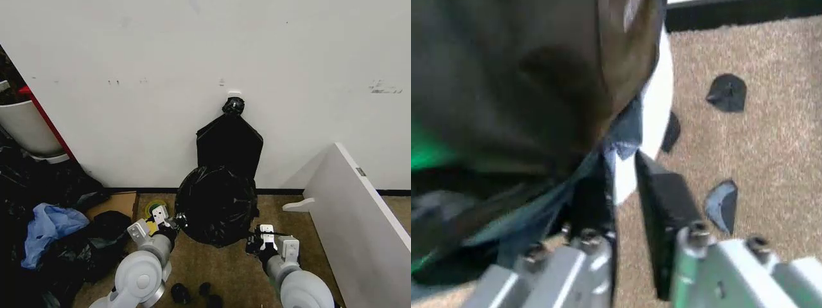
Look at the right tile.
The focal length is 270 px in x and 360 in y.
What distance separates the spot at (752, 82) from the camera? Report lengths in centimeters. Approximately 50.9 cm
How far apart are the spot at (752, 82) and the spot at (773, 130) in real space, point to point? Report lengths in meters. Approximately 0.078 m
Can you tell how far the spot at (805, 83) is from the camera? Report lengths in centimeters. Approximately 49.4 cm
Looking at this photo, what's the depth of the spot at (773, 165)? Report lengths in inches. Approximately 17.8 in
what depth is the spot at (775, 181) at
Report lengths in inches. Approximately 17.4 in
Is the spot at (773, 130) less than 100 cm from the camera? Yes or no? Yes
